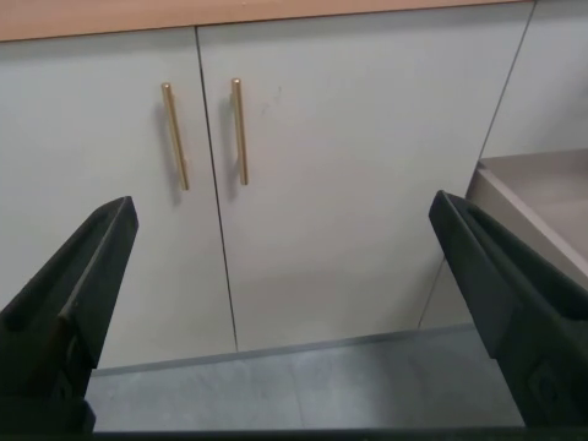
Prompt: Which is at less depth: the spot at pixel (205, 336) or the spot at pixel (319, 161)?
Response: spot at pixel (319, 161)

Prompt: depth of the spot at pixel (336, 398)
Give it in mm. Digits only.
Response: 898

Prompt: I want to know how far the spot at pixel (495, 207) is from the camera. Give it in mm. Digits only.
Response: 647

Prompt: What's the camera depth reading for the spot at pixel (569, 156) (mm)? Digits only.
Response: 728

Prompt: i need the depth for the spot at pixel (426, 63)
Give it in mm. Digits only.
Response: 517

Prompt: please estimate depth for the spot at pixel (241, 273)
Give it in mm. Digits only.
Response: 687

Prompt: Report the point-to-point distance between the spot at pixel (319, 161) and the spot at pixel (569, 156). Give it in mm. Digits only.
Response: 454

